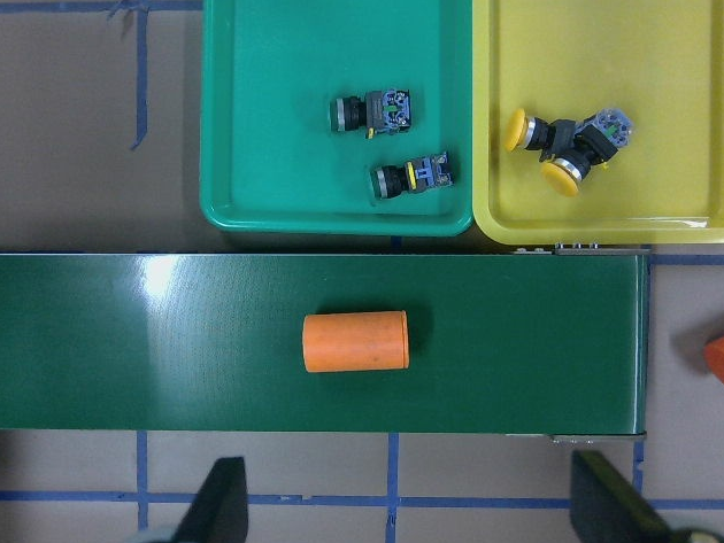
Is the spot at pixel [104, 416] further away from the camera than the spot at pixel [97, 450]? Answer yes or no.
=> no
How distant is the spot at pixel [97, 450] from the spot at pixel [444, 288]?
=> My estimate is 37.5 cm.
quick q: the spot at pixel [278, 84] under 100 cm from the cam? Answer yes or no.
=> yes
